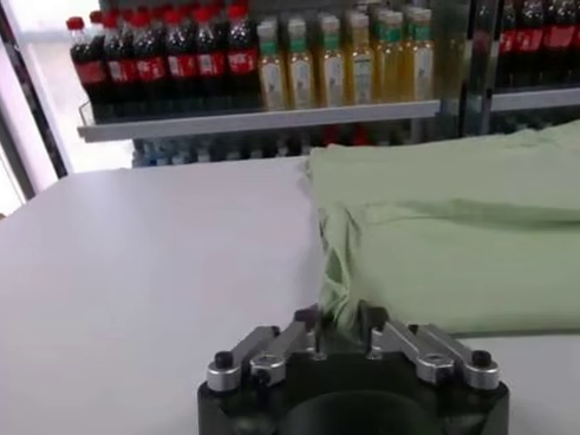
Could you work out the distance between the shirt seen at <504, 225> and the spot at <365, 88>? Answer: Roughly 28.4 inches.
What is the Euclidean distance between the spot at <15, 111> and the spot at <551, 391>? Answer: Roughly 78.9 inches.
What distance separates the spot at <379, 197> from the spot at <520, 403>? Answer: Roughly 8.2 inches.
Distance of the spot at <551, 391> from camera < 4 inches? Answer: Nope.
